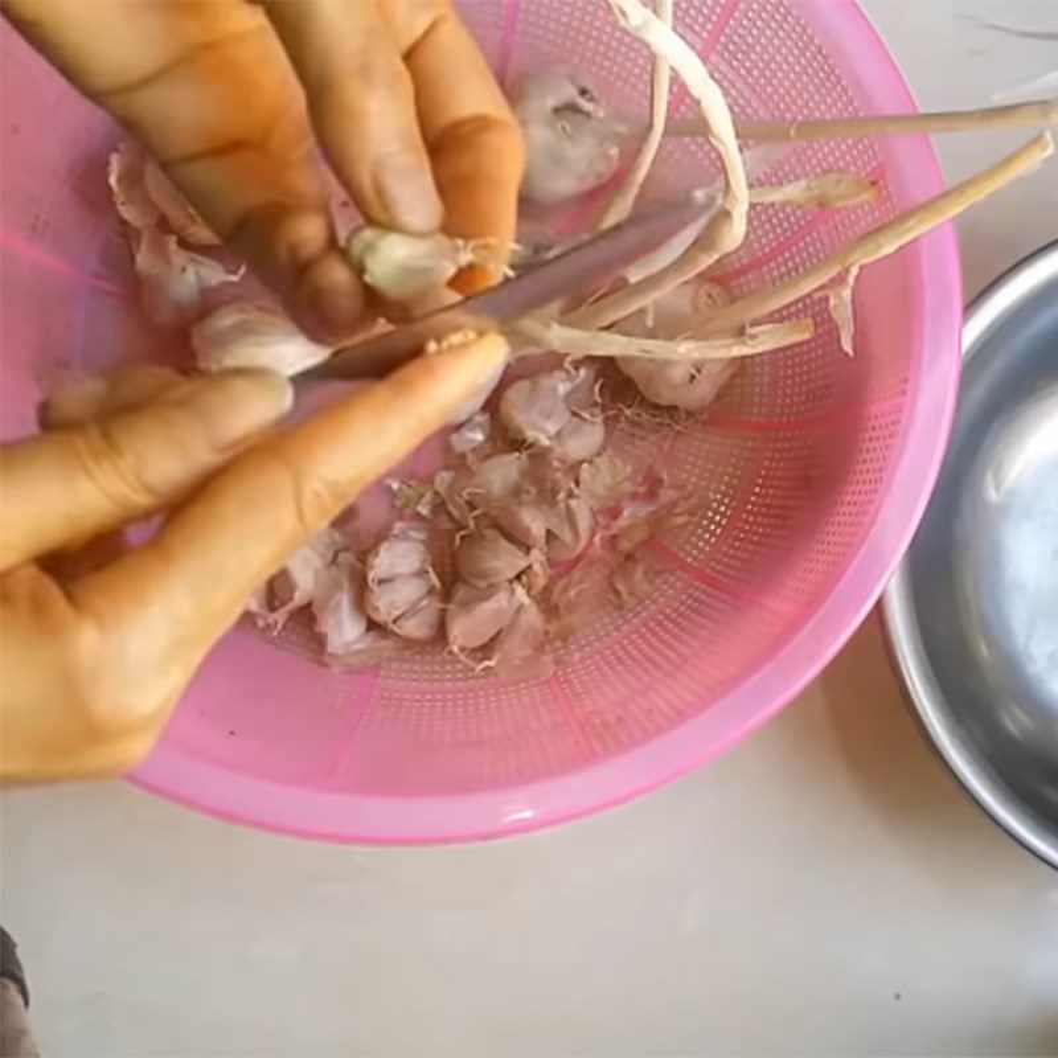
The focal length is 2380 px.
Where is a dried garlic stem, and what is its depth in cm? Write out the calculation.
Position in the image: (881, 238)
Edges: (696, 336), (1053, 146)
Apparent size = sqrt((1053 - 696)**2 + (336 - 146)**2) = 404 px
Actual size ~ 7.3 cm
Depth = focal length * actual size / apparent size = 2380 * 7.3 / 404 = 43.0 cm
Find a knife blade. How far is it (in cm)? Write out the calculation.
Position in the image: (520, 291)
Edges: (306, 374), (710, 200)
Apparent size = sqrt((710 - 306)**2 + (374 - 200)**2) = 440 px
Actual size ~ 7.6 cm
Depth = focal length * actual size / apparent size = 2380 * 7.6 / 440 = 41.1 cm
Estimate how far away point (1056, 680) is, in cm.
52.3
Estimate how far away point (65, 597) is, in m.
0.347
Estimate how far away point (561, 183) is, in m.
0.504
